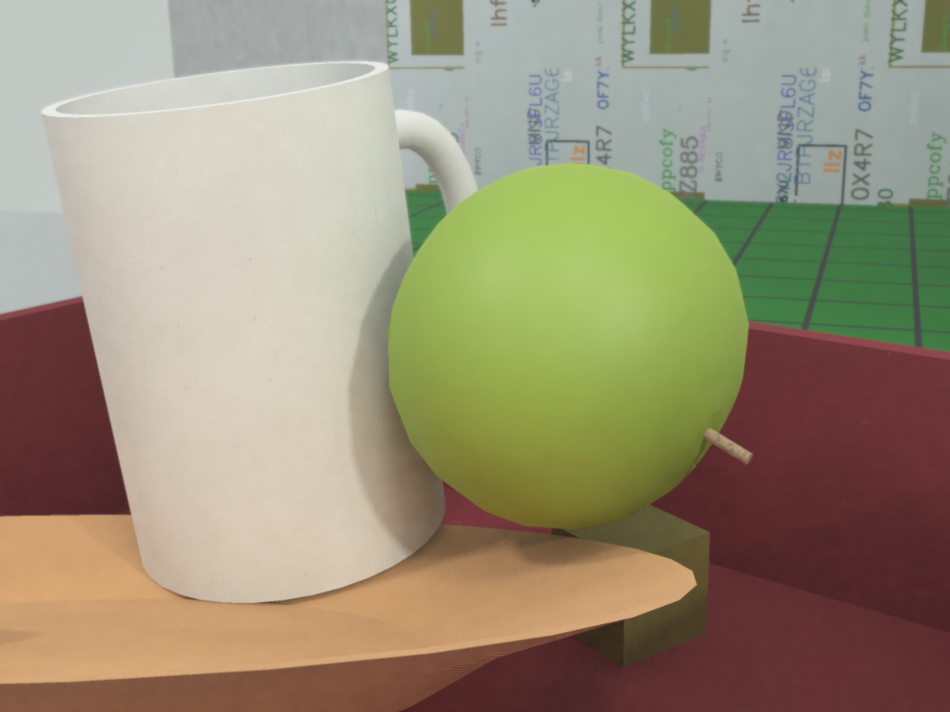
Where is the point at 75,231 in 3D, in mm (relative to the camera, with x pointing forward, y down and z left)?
(261, -27, 86)

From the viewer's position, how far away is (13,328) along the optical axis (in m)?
0.35

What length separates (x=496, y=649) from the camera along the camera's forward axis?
0.15m

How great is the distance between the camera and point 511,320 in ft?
0.75

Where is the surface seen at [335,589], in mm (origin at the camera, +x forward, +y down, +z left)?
(279, 54, 32)

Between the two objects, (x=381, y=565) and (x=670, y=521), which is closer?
(x=381, y=565)

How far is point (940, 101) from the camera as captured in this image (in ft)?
3.12

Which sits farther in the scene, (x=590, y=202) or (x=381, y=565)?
(x=381, y=565)

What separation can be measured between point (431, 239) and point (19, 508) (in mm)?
185

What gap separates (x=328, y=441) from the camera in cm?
26.5

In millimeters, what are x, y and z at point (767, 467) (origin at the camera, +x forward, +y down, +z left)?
(333, 31, -80)

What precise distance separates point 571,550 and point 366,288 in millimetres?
72

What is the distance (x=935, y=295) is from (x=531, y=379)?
1.700 feet

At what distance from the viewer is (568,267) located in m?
0.23

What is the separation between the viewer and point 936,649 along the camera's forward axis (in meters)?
0.30

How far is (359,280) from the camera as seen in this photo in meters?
0.26

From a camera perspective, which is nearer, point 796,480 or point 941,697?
point 941,697

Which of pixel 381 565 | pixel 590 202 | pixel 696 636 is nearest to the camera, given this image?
pixel 590 202

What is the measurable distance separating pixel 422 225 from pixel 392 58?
9.06 inches

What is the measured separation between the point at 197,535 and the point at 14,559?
0.176 ft

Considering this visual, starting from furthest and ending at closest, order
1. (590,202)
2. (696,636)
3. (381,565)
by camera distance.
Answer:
(696,636) > (381,565) > (590,202)

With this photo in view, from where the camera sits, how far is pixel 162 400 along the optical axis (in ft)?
0.86

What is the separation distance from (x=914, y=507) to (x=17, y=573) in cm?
22.2
